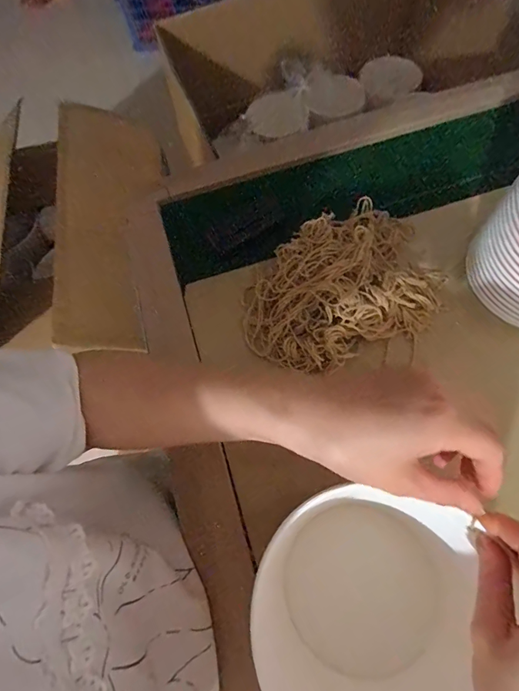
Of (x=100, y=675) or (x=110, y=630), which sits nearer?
(x=100, y=675)

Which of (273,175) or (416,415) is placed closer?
(416,415)

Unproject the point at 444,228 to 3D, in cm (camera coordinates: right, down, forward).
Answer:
(22.9, -14.6, 48.4)

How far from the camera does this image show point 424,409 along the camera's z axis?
202 mm

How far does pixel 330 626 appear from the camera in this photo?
1.107ft

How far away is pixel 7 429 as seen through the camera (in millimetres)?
237

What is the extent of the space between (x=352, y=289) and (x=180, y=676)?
0.365 m

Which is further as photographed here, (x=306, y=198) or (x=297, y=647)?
(x=306, y=198)

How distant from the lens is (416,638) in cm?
32.2

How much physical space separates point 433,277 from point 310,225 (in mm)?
154

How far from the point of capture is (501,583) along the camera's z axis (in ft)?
0.712

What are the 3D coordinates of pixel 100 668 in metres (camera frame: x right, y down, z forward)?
(-0.094, 0.191, 0.231)

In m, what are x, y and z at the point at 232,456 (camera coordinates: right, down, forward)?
(-0.027, 0.110, 0.387)

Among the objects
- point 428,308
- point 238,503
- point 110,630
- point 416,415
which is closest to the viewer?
point 416,415

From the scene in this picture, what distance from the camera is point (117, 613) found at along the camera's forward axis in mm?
265

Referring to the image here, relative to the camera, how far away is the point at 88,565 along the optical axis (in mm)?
242

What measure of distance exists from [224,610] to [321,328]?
27.6cm

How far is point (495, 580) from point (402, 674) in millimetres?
162

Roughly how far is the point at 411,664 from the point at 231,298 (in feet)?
1.248

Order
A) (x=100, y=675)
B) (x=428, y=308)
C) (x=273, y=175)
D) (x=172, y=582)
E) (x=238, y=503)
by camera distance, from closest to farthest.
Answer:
(x=100, y=675), (x=172, y=582), (x=238, y=503), (x=428, y=308), (x=273, y=175)

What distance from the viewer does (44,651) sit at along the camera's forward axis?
0.205m

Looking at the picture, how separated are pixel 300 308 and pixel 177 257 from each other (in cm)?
24.1

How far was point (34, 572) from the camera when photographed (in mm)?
210
